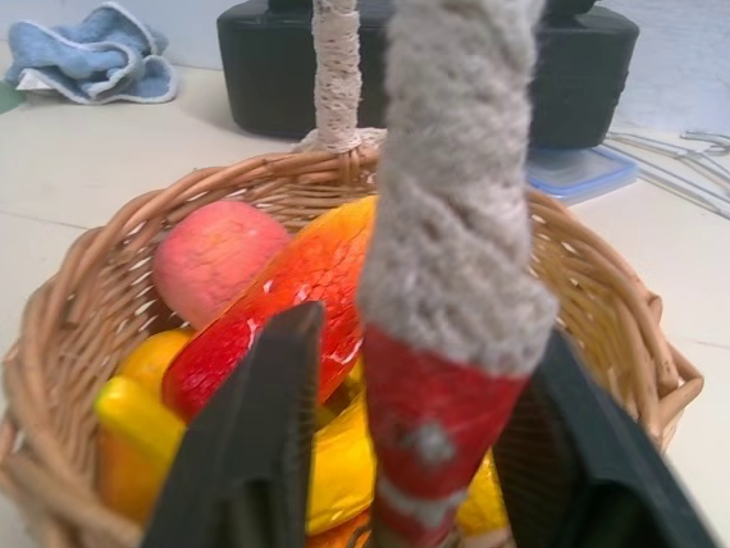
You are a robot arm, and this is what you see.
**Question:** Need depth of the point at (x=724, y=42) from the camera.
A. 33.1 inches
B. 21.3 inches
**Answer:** B. 21.3 inches

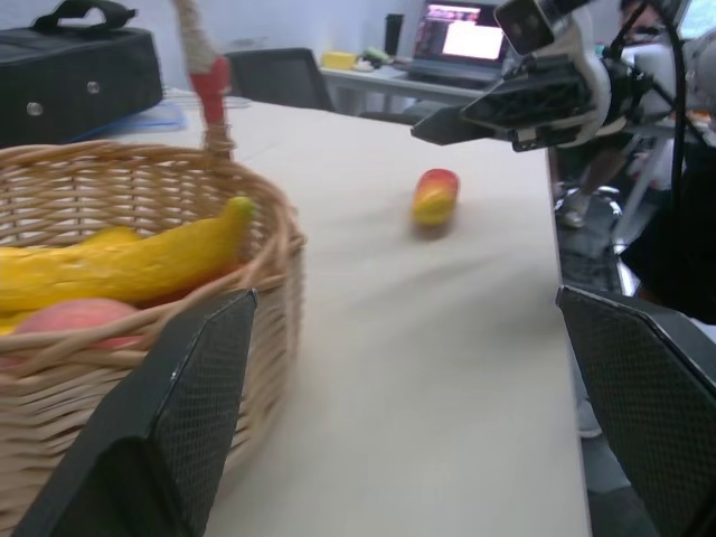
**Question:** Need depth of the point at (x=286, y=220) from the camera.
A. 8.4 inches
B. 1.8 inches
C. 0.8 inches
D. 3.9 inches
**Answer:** A. 8.4 inches

